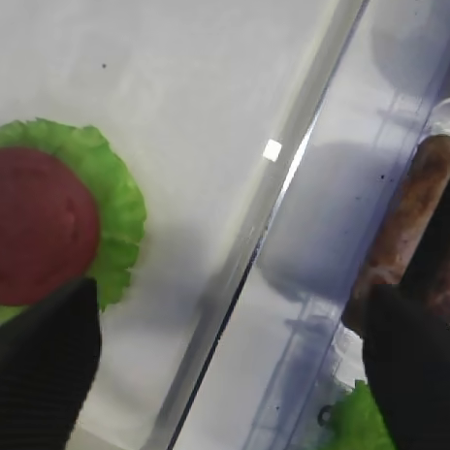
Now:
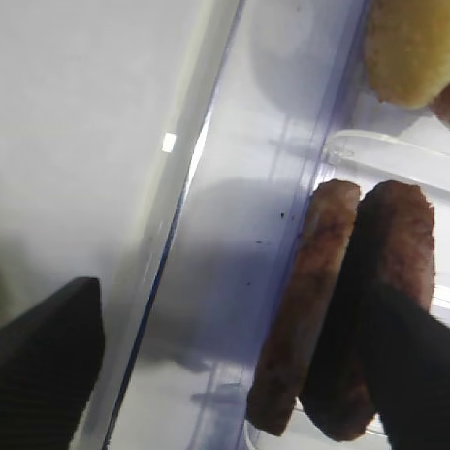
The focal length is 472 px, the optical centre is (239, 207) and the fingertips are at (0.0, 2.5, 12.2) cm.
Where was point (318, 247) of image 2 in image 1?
[425, 176]
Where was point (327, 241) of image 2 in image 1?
[433, 172]
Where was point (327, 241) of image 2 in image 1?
[433, 173]
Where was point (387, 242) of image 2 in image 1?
out of view
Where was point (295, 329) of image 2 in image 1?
[399, 237]
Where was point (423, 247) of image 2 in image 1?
out of view
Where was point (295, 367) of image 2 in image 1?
[397, 266]
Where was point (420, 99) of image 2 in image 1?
out of view
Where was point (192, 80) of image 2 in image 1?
[318, 53]
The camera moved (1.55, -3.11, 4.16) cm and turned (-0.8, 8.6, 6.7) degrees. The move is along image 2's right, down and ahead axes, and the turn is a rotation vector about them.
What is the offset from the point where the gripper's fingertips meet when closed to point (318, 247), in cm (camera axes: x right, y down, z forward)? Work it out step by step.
In image 1: (425, 176)
Lens distortion: small
Without the rotation = (425, 176) rotated by (0.8, -8.6, -6.7) degrees = (343, 154)
Shift in y = 154 − 247 = -93 px
Pixels from centre = 154 − 207 = -53 px
Depth = (focal length × move down − pixels from centre × move ahead) / shift = (472 × (-3.11) − (-53) × 4.16) / (-93) = (-1467.92 − (-220.48)) / (-93) = -1247.44 / (-93) = 13.4 cm
Right of the camera = (x − centre x) × depth / focal length = (318 − 239) × 13.4 / 472 = 2.2 cm
Down from the camera = (y − centre y) × depth / focal length = (247 − 207) × 13.4 / 472 = 1.1 cm
Offset = (right, down, depth) − fingertips = (2.2, 1.1, 13.4) − (0.0, 2.5, 12.2) = (2.2, -1.4, 1.2) cm
Between the fingers? no
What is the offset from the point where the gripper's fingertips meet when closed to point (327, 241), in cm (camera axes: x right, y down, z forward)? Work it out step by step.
In image 1: (433, 172)
Lens distortion: small
Without the rotation = (433, 172) rotated by (0.8, -8.6, -6.7) degrees = (349, 150)
Shift in y = 150 − 241 = -91 px
Pixels from centre = 150 − 207 = -57 px
Depth = (focal length × move down − pixels from centre × move ahead) / shift = (472 × (-3.11) − (-57) × 4.16) / (-91) = (-1467.92 − (-237.12)) / (-91) = -1230.8 / (-91) = 13.5 cm
Right of the camera = (x − centre x) × depth / focal length = (327 − 239) × 13.5 / 472 = 2.5 cm
Down from the camera = (y − centre y) × depth / focal length = (241 − 207) × 13.5 / 472 = 1.0 cm
Offset = (right, down, depth) − fingertips = (2.5, 1.0, 13.5) − (0.0, 2.5, 12.2) = (2.5, -1.5, 1.3) cm
Between the fingers? no
